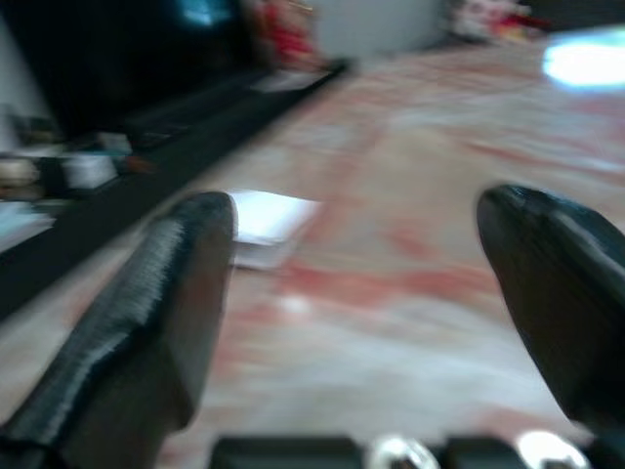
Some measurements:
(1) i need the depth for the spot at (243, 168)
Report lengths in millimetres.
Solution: 457 millimetres, roughly.
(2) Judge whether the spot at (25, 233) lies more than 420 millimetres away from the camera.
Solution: Yes
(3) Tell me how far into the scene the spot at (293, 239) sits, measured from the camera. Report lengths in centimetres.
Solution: 28.9 centimetres.
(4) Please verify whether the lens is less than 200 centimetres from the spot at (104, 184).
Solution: Yes
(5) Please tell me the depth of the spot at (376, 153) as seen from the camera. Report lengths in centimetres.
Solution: Around 41.6 centimetres.
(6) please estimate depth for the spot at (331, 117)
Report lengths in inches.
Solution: Looks like 22.2 inches.
